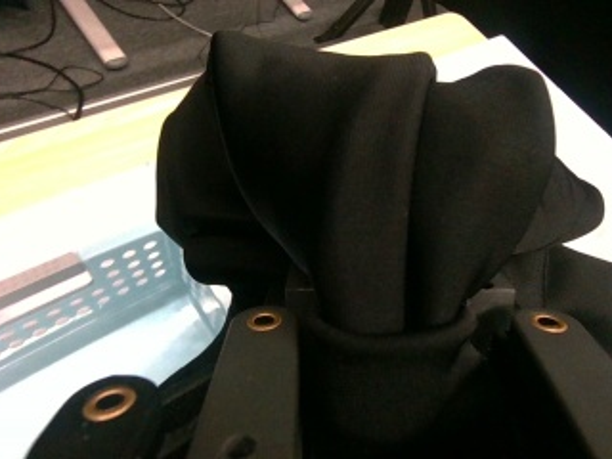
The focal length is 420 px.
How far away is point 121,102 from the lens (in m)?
1.351

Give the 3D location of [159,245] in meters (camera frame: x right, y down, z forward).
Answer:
(-0.109, 0.012, 0.324)

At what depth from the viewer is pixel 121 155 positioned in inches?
17.28

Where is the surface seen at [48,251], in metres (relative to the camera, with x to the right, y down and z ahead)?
(-0.218, 0.019, 0.374)

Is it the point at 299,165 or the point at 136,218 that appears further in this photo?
the point at 136,218

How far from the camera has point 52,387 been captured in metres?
0.325

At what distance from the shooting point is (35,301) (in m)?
0.297

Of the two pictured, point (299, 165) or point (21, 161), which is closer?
point (299, 165)

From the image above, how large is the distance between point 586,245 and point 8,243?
605 mm

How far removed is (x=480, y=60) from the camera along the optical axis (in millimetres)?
621

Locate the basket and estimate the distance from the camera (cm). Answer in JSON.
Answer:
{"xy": [54, 306], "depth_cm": 31.1}

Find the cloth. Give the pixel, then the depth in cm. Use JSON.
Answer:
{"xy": [360, 192], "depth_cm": 6.9}

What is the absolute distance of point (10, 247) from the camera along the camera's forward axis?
0.370m

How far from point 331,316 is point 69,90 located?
154.4 centimetres

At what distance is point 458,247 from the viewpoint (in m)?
0.068

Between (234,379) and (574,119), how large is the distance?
699 millimetres

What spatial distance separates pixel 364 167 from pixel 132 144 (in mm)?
432

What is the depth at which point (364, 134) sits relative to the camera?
0.228 ft

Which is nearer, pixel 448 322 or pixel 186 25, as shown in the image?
pixel 448 322
